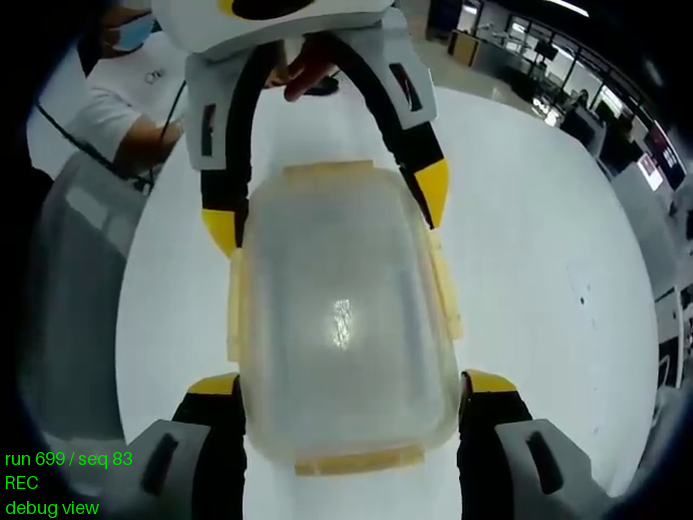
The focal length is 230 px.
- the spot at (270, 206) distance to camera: 17.2 centimetres
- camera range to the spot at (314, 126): 27.8 centimetres
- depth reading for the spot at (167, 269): 19.1 centimetres
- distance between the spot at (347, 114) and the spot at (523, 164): 30.3 centimetres
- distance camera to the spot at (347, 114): 29.3 centimetres
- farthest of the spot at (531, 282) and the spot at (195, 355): the spot at (531, 282)
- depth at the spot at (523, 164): 27.6 centimetres
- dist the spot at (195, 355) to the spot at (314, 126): 31.4 centimetres
